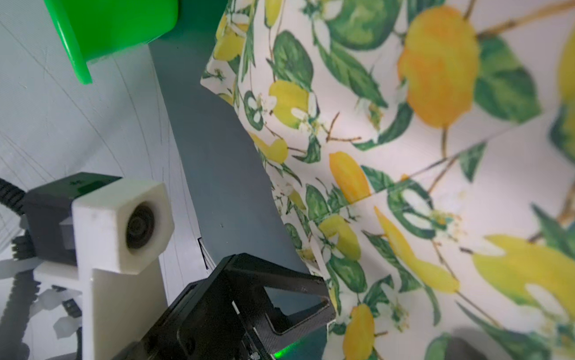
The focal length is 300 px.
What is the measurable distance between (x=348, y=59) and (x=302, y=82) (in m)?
0.025

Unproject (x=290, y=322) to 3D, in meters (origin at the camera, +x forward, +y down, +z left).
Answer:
(0.191, 0.086, -0.002)

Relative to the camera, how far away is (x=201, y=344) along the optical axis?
0.158 meters

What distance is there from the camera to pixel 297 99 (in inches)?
4.80

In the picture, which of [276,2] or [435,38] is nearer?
[435,38]

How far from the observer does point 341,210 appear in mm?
124

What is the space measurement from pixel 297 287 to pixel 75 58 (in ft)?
0.749

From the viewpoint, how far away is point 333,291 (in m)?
0.142

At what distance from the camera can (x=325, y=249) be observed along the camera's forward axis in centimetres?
14.2

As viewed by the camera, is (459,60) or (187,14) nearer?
(459,60)

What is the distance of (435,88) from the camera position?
0.075 metres

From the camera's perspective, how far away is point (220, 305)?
18.1 centimetres

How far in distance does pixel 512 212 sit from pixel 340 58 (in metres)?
0.063

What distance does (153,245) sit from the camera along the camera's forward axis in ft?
0.442

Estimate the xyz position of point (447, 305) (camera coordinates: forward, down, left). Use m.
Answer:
(0.090, 0.036, -0.049)

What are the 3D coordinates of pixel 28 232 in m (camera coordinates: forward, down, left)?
(0.133, 0.022, 0.114)

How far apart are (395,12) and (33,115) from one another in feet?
1.809

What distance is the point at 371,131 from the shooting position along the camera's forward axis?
0.310ft

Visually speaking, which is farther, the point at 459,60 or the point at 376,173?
the point at 376,173

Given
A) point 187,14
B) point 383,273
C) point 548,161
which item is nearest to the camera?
point 548,161

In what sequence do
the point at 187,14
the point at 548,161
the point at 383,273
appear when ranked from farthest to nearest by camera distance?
the point at 187,14 > the point at 383,273 > the point at 548,161

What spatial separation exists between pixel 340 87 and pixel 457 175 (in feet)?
0.148

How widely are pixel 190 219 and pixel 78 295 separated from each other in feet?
1.705
